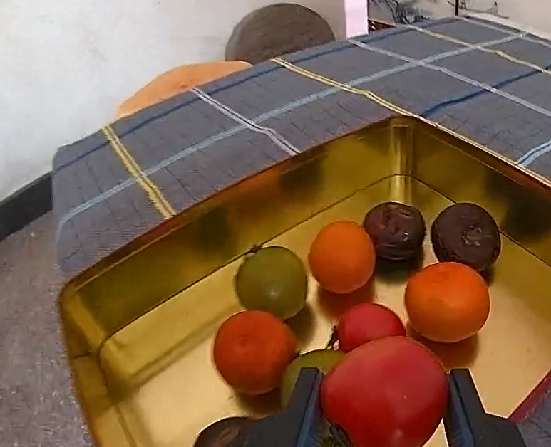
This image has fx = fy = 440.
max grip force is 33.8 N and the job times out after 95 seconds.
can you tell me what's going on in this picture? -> a gripper is at a big red fruit over a gold box with more red, orange, green and dark fruit inside, all on a cloth-covered table.
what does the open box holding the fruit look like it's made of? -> shiny metal
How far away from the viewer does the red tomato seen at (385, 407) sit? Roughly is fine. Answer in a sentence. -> It's roughly 88 millimetres from the lens.
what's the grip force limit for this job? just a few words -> 33.8 N
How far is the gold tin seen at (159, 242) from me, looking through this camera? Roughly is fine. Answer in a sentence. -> It's roughly 226 millimetres from the lens.
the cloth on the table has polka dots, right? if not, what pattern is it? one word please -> plaid
